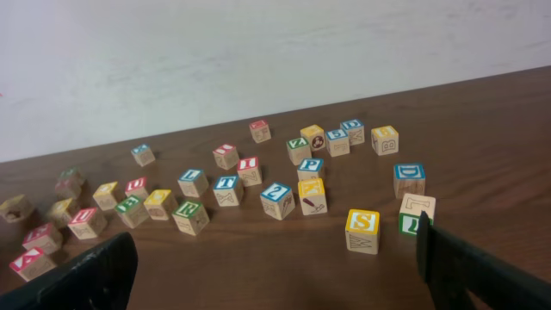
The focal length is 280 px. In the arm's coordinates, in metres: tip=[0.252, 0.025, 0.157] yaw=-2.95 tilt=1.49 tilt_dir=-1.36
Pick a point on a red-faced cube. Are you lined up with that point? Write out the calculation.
Red-faced cube: pixel (250, 172)
Where the gripper would land, going straight down: below the image
Gap right in the image ≈ -0.065 m
Gap up in the image ≈ 0.273 m
Image right, in the arm's axes = (cos(yaw), sin(yaw)) = (cos(-2.95), sin(-2.95)) = (-0.982, -0.190)
Image up, in the arm's axes = (-sin(yaw), cos(yaw)) = (0.190, -0.982)
Move = gap right * image right + gap up * image up = -0.065 * (-0.982, -0.190) + 0.273 * (0.190, -0.982) = (0.116, -0.256) m
Target = tip + move = (0.252, 0.025) + (0.116, -0.256) = (0.368, -0.231) m
Length of the move = sqrt(0.116^2 + (-0.256)^2) = 0.281 m
Lined up (within 0.02 m)? 0.281 >= 0.02, so no
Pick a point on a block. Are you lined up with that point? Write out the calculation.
Block: pixel (362, 229)
Where the gripper would land, going straight down: below the image
Gap right in the image ≈ 0.058 m
Gap up in the image ≈ 0.134 m
Image right, in the arm's axes = (cos(yaw), sin(yaw)) = (cos(-2.95), sin(-2.95)) = (-0.982, -0.190)
Image up, in the arm's axes = (-sin(yaw), cos(yaw)) = (0.190, -0.982)
Move = gap right * image right + gap up * image up = 0.058 * (-0.982, -0.190) + 0.134 * (0.190, -0.982) = (-0.031, -0.143) m
Target = tip + move = (0.252, 0.025) + (-0.031, -0.143) = (0.221, -0.118) m
Length of the move = sqrt((-0.031)^2 + (-0.143)^2) = 0.146 m
Lined up (within 0.02 m)? 0.146 >= 0.02, so no
